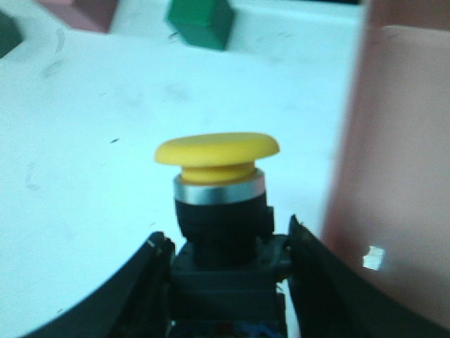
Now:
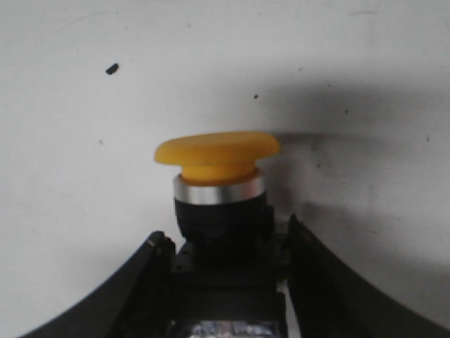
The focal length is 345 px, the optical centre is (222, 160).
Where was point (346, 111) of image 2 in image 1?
hidden
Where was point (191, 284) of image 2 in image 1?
on the gripper
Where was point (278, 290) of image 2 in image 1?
on the gripper
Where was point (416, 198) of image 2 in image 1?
hidden
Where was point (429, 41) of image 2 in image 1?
hidden
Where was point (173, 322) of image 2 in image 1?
on the gripper
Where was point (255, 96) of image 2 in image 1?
hidden
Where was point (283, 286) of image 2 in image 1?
on the gripper
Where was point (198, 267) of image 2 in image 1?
on the gripper
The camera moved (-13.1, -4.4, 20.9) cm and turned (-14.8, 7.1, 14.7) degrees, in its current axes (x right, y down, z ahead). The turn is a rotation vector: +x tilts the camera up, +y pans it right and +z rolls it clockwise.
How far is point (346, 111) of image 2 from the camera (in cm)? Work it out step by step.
Same point in image 1: hidden, so can't triangulate
Depth by eye ≈ 12.8 cm
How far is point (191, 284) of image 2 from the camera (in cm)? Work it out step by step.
Same point in image 1: it moves with the camera, so can't triangulate
Depth by eye ≈ 9.0 cm
